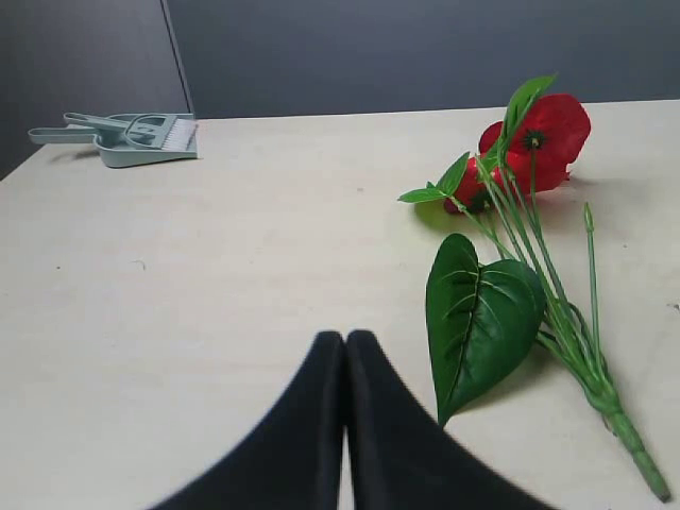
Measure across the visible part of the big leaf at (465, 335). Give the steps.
Physical size ≈ 6.0 cm
Edge pixels: (426, 321), (524, 357)
Apparent size = √((524 − 426)² + (357 − 321)²) = 104 px
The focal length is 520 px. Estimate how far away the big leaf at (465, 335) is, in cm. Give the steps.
Depth = focal length × physical size ÷ apparent size = 520 × 6.0 ÷ 104 = 30.0 cm
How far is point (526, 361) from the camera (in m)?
0.325
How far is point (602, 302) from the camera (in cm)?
36.7
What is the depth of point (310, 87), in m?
0.838
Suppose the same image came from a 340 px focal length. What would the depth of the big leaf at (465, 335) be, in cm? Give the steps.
Depth = focal length × physical size ÷ apparent size = 340 × 6.0 ÷ 104 = 19.6 cm
